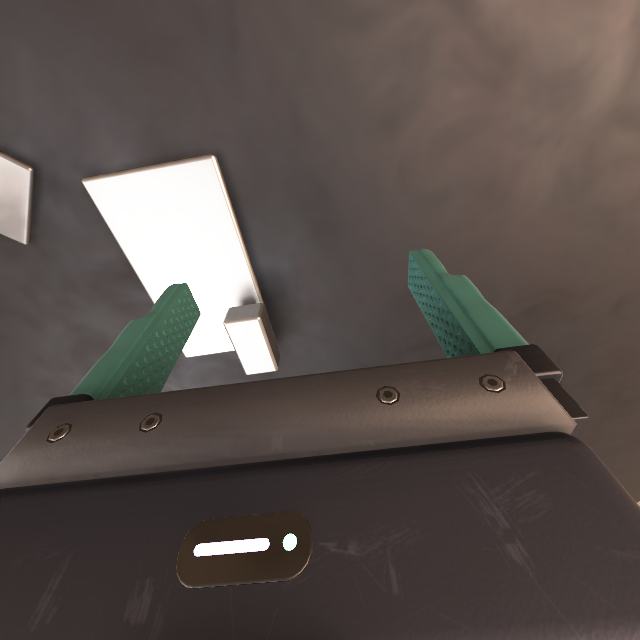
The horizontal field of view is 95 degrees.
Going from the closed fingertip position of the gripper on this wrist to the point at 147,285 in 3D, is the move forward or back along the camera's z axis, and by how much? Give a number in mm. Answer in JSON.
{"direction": "forward", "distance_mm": 81}

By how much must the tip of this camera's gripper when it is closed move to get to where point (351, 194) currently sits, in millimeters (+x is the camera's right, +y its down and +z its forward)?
(32, -68, 51)

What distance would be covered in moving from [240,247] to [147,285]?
0.275ft

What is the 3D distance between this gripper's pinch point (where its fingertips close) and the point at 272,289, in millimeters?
98

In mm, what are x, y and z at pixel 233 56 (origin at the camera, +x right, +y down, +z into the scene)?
(-47, -142, 159)

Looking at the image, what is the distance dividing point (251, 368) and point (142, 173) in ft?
0.518

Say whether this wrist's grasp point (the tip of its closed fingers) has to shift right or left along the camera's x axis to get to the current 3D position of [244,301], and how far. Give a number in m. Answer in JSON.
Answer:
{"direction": "left", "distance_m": 0.052}

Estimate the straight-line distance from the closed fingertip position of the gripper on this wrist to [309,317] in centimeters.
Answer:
11.3

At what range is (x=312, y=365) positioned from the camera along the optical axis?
299 mm

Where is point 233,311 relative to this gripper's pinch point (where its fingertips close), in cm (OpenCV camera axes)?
(-5.7, 1.2, 7.9)

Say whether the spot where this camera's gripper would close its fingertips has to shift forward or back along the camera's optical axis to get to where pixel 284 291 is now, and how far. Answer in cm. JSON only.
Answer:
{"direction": "forward", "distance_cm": 9.5}

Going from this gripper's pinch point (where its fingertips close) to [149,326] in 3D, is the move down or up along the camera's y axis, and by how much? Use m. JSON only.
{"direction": "down", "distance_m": 0.021}

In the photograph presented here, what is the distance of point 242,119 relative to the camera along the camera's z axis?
0.576ft

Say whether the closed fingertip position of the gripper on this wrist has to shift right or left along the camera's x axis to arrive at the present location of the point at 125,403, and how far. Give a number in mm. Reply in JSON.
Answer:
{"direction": "left", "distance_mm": 34}

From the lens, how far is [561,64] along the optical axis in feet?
0.542

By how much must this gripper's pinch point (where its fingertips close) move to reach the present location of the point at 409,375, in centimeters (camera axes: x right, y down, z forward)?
(3.0, 3.0, -8.8)

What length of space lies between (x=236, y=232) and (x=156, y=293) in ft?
0.287

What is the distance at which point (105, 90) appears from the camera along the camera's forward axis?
166 mm

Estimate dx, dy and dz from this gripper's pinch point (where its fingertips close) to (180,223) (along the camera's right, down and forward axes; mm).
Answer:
(-86, -49, 53)

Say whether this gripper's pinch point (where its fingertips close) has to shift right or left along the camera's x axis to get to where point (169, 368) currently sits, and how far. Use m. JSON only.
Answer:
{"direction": "left", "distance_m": 0.052}
